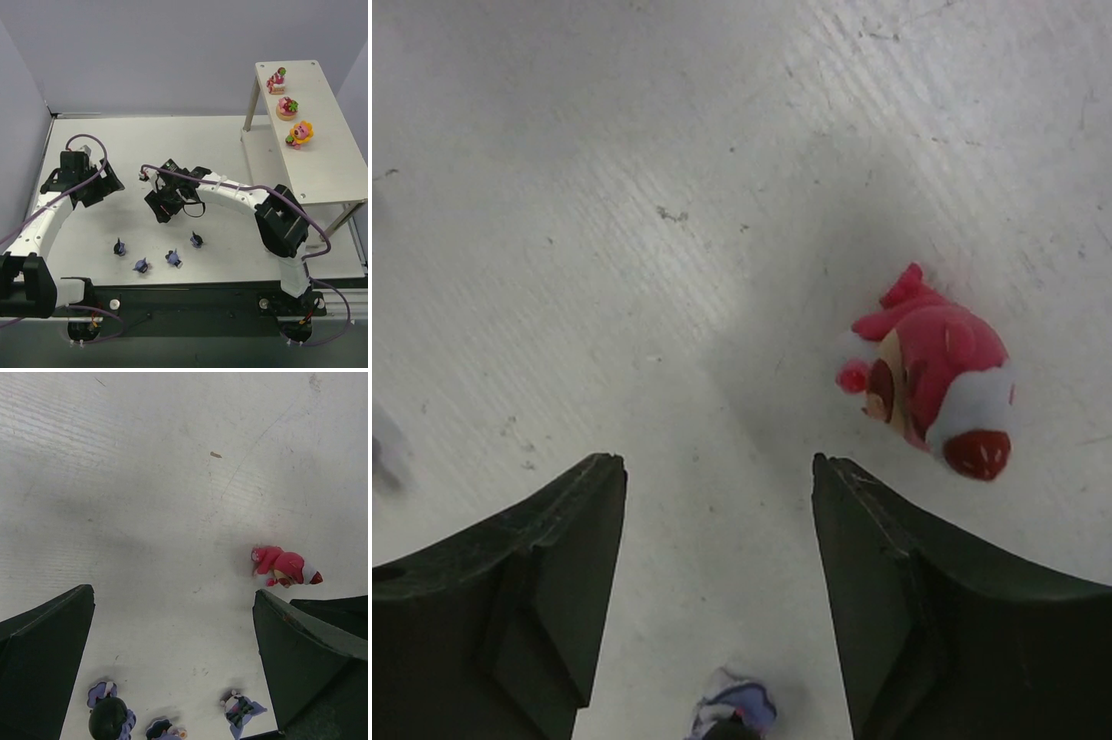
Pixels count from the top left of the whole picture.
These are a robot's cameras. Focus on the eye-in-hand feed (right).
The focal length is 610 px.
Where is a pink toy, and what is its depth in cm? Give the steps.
Pixel: (931, 378)
Edge pixels: (899, 430), (988, 325)
Apparent span = √((988 - 899)² + (430 - 325)²) = 138 px
Actual span ≈ 3.2 cm
Distance = focal length · actual span / apparent span = 610 · 3.2 / 138 = 14.1 cm
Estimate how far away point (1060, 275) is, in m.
0.17
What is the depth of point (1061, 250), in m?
0.17
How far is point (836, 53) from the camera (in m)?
0.17
